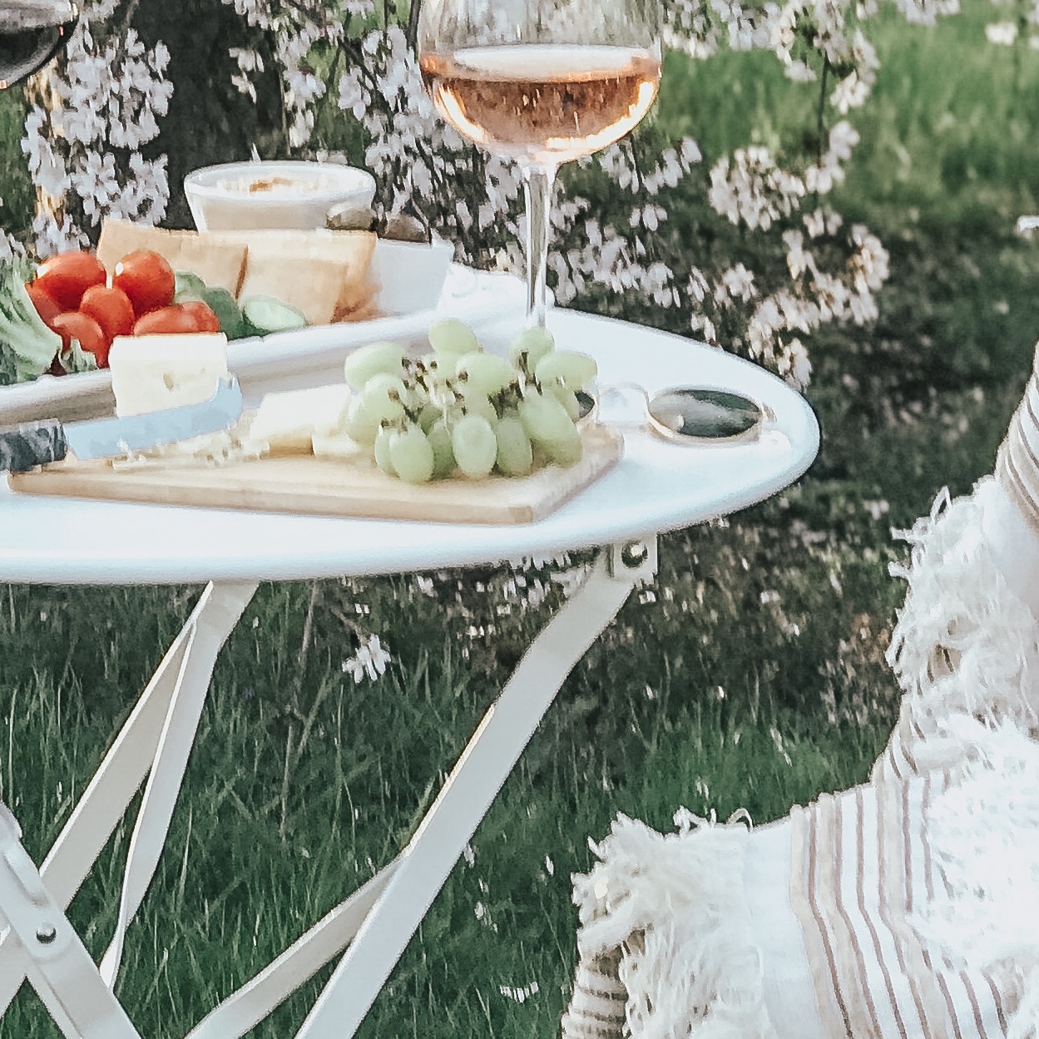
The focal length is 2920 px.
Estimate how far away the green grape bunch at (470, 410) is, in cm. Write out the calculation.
Opposite edges: (348, 401), (592, 401)
True size ≈ 13.7 cm
Size in pixels = 592 - 348 = 244 px
Depth = focal length × true size / size in pixels = 2920 × 13.7 / 244 = 164.0 cm
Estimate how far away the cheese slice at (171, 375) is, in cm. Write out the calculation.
Opposite edges: (110, 378), (228, 364)
True size ≈ 7.0 cm
Size in pixels = √((228 - 110)² + (378 - 364)²) = 119 px
Depth = focal length × true size / size in pixels = 2920 × 7.0 / 119 = 171.8 cm
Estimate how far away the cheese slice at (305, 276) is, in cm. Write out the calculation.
Opposite edges: (241, 275), (368, 275)
True size ≈ 8.4 cm
Size in pixels = 368 - 241 = 127 px
Depth = focal length × true size / size in pixels = 2920 × 8.4 / 127 = 193.1 cm
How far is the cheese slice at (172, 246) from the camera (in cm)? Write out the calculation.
Opposite edges: (99, 234), (245, 268)
True size ≈ 10.0 cm
Size in pixels = √((245 - 99)² + (268 - 234)²) = 150 px
Depth = focal length × true size / size in pixels = 2920 × 10.0 / 150 = 194.7 cm
